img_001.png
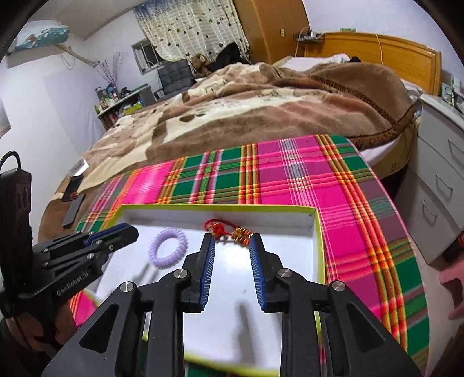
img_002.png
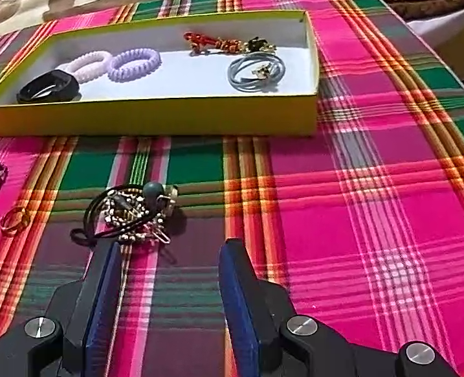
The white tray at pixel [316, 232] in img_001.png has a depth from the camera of 6.0 inches.
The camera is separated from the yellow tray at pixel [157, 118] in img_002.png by 10.8 inches.
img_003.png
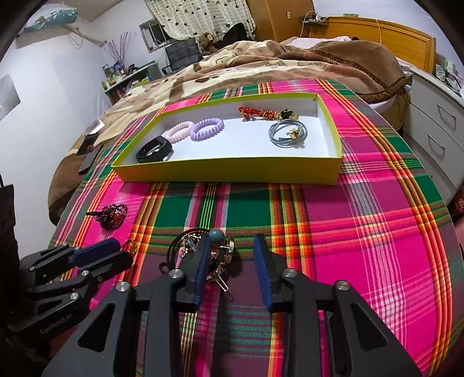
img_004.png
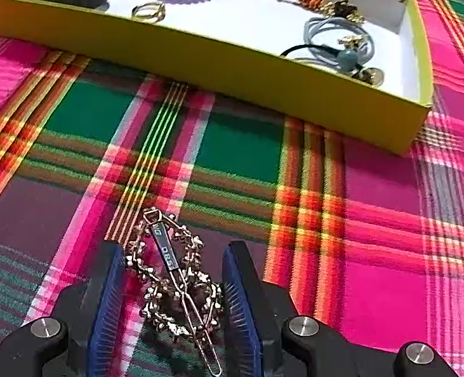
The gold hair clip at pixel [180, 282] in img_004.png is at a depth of 4.7 inches.
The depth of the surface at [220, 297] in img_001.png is 6.0 inches.
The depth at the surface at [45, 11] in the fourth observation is 7.4 inches.
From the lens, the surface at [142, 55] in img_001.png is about 68.7 inches away.
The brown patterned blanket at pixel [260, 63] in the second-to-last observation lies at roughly 30.4 inches from the camera.
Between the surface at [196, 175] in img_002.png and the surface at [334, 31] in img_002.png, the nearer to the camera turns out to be the surface at [196, 175] in img_002.png.
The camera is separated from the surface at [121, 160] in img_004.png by 6.5 inches.
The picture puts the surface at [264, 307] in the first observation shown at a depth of 2.6 inches.
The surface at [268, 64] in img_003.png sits 29.2 inches from the camera.
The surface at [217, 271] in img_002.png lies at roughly 7.9 inches from the camera.
